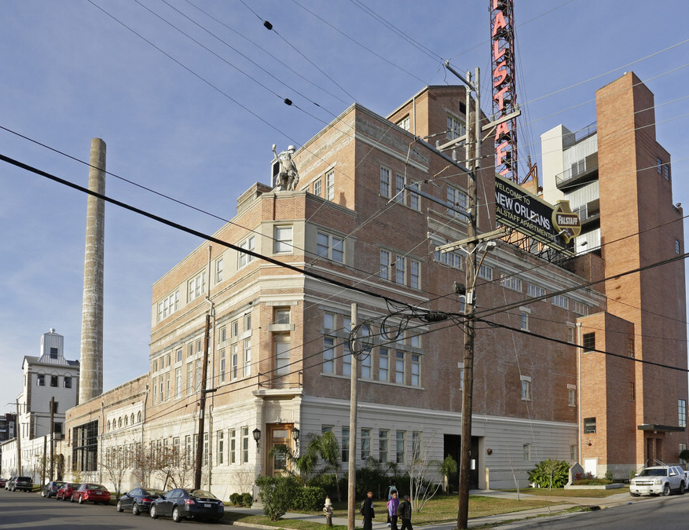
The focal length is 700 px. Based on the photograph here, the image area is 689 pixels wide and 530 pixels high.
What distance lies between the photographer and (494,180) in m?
51.4

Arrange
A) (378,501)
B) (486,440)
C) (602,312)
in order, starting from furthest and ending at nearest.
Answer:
(602,312), (486,440), (378,501)

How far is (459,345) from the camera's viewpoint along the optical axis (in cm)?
4631

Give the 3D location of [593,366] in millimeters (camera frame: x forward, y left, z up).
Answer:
(56810, -20278, -8251)

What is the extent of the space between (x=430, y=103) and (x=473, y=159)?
2305cm

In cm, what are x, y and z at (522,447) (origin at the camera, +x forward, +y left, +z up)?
(5127, -1301, -1341)

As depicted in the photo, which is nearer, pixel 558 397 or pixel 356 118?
pixel 356 118

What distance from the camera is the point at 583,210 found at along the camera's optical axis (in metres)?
72.6

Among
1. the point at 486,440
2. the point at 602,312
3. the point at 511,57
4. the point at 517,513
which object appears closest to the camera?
the point at 517,513

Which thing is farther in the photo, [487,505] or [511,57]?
[511,57]

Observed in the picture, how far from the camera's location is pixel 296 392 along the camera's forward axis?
3551 cm

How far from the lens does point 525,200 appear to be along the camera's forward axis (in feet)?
184

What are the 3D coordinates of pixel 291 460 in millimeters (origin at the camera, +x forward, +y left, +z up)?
(34345, 2564, -9539)

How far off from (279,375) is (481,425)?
1775cm

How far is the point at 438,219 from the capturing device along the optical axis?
150ft

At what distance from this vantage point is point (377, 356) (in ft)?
132

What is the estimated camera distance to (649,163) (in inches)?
2538

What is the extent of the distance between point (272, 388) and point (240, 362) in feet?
13.4

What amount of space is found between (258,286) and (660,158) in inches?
1840

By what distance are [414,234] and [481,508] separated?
17.3 m

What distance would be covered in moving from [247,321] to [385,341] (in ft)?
25.9

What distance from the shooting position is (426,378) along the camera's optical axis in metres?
43.2

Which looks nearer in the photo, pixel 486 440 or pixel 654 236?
pixel 486 440
